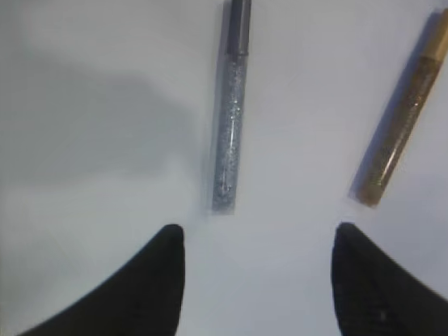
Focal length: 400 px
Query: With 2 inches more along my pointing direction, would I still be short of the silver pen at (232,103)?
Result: yep
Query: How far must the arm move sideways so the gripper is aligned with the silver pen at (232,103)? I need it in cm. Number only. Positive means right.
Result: -1.5
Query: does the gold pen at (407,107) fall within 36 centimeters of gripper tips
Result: yep
